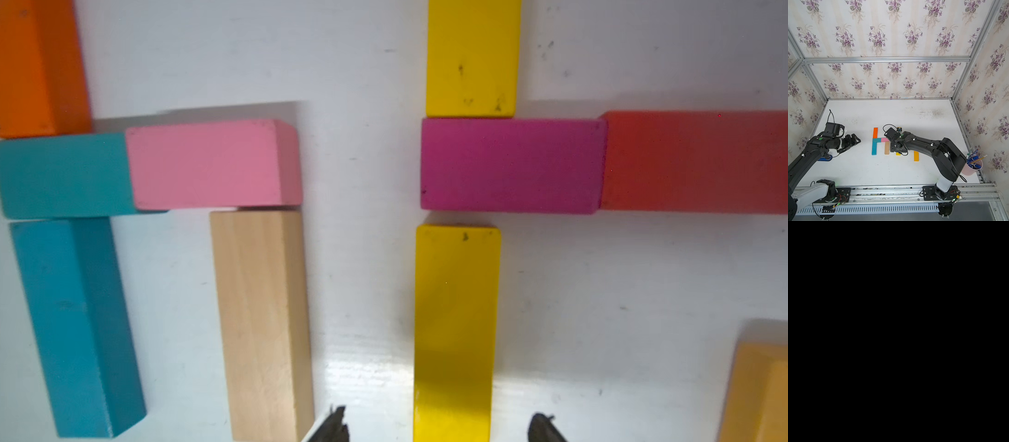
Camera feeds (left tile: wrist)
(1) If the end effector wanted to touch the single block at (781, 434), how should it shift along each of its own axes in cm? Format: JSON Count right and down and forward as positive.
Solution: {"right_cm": 11.8, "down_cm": 1.3, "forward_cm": 1.0}
